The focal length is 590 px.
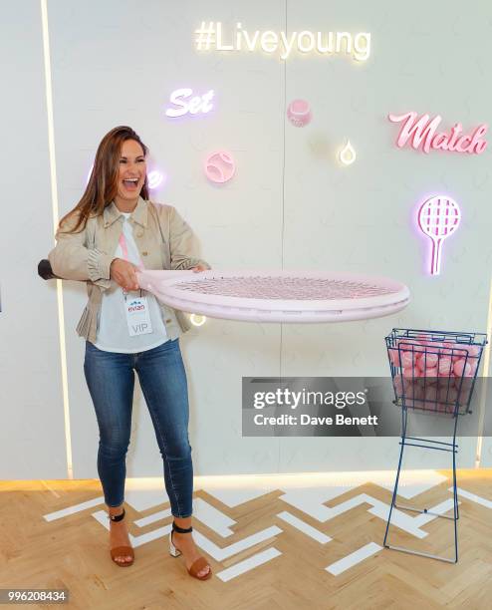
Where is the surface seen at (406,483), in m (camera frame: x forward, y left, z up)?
(2.65, -0.73, -0.81)

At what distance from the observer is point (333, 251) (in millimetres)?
2535

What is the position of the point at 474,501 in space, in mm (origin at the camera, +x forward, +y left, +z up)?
(2488, -968, -833)

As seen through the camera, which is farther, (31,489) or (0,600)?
(31,489)

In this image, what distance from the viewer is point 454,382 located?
2.02 m

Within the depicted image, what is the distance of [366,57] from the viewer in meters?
2.41

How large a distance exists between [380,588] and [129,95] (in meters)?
2.02

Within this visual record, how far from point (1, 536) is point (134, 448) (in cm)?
63

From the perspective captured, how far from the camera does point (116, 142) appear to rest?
1839mm

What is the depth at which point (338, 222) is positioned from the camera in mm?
2518

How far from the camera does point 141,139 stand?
93.4 inches

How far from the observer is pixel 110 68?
2.32 metres

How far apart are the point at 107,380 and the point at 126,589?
0.68m

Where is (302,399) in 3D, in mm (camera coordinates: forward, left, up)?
(2650, -254, -425)

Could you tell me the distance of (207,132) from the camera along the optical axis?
2.40 meters

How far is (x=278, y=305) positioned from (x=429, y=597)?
4.04 ft

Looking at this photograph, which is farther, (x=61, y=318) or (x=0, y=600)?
(x=61, y=318)

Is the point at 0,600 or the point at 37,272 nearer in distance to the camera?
the point at 0,600

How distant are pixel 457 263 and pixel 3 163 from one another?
6.45 feet

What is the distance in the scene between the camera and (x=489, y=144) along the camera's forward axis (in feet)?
8.34

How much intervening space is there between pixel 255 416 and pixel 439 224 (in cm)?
117
